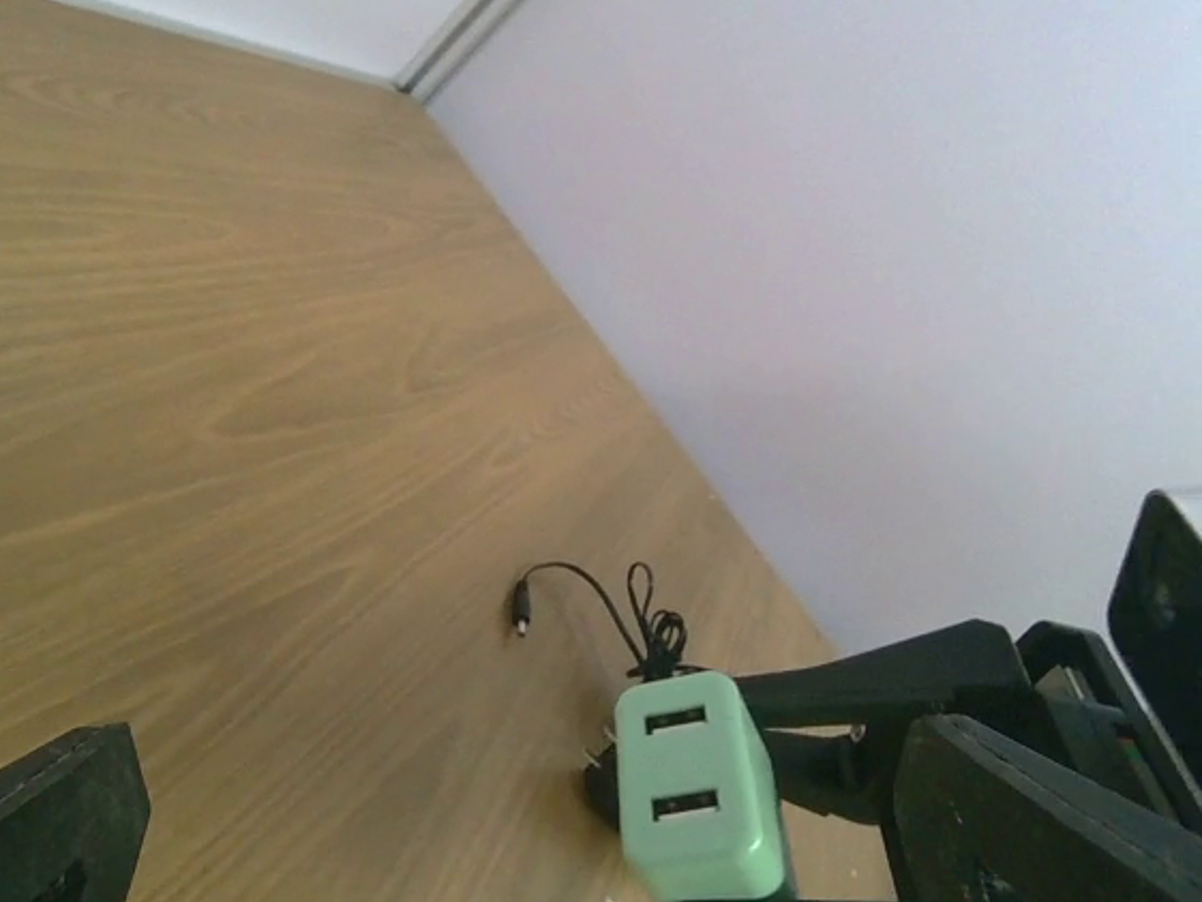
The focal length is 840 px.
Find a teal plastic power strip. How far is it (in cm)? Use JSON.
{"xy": [695, 774], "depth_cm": 15.7}
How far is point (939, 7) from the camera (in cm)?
60.2
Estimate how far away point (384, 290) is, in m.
0.475
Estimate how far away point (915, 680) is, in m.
0.184
